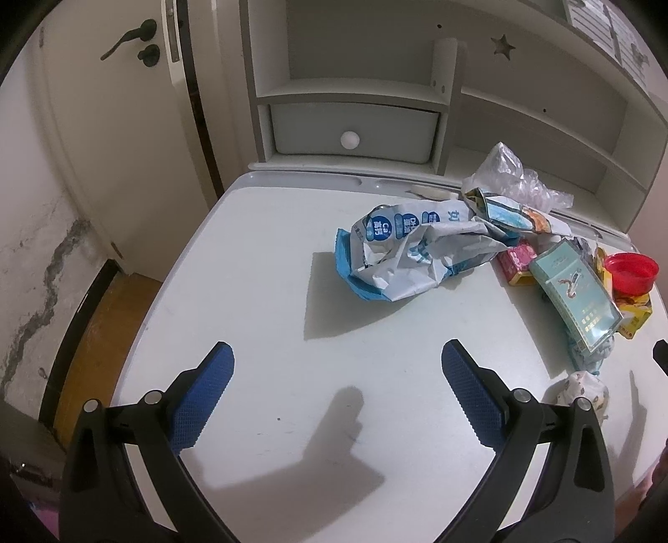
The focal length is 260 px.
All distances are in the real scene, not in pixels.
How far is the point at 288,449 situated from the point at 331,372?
0.218ft

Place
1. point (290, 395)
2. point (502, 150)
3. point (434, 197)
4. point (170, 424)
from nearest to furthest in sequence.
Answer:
point (170, 424), point (290, 395), point (502, 150), point (434, 197)

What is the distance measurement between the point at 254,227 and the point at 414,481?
29.1 cm

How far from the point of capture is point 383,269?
0.17 meters

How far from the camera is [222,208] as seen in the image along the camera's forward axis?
31.6 centimetres

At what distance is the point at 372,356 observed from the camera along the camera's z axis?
0.614 feet

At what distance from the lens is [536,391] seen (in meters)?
0.15

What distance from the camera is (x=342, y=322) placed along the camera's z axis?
20.7 cm

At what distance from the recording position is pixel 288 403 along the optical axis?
16.6cm

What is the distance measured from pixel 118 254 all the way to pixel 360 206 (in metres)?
1.52

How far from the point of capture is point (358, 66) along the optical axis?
37.6 cm

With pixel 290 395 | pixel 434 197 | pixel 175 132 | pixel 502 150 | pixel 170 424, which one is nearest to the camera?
pixel 170 424

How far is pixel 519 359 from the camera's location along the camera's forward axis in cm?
17.2

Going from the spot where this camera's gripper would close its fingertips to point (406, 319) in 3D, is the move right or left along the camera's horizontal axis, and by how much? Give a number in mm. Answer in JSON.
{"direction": "right", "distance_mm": 59}

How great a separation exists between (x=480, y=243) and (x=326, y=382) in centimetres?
16.5

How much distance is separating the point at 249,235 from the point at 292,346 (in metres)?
0.14

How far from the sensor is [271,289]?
22.9 cm

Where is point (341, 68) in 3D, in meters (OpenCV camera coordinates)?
(0.013, -0.396, 0.384)

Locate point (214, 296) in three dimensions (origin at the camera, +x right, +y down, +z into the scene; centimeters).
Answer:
(-11.5, 2.3, 22.5)

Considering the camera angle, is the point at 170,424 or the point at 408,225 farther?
the point at 408,225

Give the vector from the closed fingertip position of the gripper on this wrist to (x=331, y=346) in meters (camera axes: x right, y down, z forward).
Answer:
(-0.003, 0.023, 0.063)

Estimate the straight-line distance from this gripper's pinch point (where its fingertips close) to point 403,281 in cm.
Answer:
7.1

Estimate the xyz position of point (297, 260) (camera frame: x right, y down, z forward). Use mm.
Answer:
(-37, -12, 251)

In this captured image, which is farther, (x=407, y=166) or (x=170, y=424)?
(x=407, y=166)

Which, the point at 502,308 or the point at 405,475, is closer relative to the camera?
the point at 405,475

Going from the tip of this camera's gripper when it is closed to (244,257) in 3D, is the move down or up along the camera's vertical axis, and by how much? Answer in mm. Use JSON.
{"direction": "up", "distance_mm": 50}
